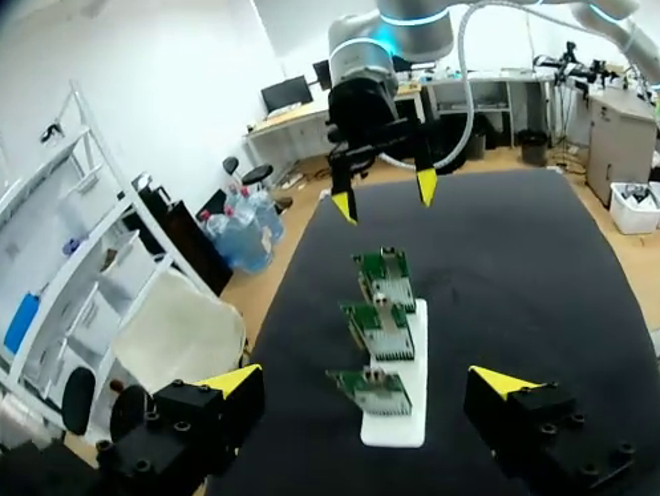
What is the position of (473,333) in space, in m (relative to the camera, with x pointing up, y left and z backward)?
(-0.121, -0.204, -0.349)

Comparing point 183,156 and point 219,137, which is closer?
point 183,156

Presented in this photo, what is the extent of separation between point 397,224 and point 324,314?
26.1 cm

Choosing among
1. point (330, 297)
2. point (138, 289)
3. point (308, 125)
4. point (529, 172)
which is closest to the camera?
point (330, 297)

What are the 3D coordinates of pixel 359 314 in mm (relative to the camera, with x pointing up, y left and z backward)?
(-69, -30, -283)

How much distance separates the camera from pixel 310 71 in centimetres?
270.9

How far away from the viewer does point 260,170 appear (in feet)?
7.931

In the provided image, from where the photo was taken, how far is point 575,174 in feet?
5.222

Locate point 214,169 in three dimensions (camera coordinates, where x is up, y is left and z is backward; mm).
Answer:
(736, 1088, -2388)

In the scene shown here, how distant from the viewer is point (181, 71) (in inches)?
74.64

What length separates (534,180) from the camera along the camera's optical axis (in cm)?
55.5

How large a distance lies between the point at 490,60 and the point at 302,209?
2383 mm

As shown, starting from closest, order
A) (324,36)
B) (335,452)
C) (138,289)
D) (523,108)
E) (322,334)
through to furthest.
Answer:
(335,452) < (322,334) < (138,289) < (523,108) < (324,36)

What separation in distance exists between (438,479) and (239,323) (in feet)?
3.026

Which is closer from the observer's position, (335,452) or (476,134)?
(335,452)

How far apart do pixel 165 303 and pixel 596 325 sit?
1.420 meters

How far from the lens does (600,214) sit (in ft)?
4.041

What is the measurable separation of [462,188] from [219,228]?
5.641 feet

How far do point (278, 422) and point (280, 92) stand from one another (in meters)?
3.301

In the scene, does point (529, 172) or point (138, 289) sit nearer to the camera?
point (529, 172)

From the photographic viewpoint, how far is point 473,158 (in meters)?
2.205

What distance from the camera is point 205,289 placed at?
62.91 inches

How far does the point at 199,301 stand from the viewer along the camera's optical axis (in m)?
1.108
